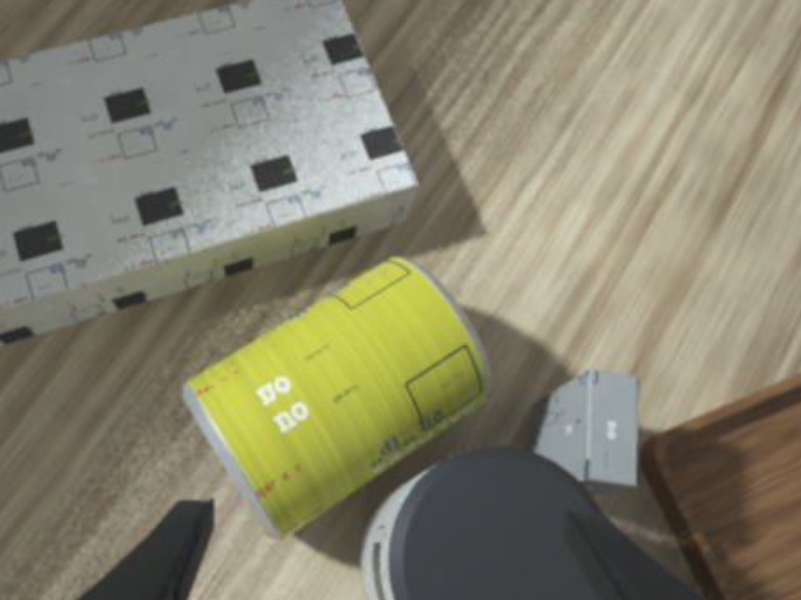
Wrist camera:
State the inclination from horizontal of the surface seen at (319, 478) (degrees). approx. 47°
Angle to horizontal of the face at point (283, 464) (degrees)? approx. 25°
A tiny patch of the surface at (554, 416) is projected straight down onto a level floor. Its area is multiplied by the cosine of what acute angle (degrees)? approx. 90°
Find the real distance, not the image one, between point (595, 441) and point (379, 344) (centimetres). approx. 8.8 cm
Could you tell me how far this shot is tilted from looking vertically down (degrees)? approx. 20°
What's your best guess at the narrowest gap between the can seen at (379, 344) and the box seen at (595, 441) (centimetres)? approx. 3.0 cm
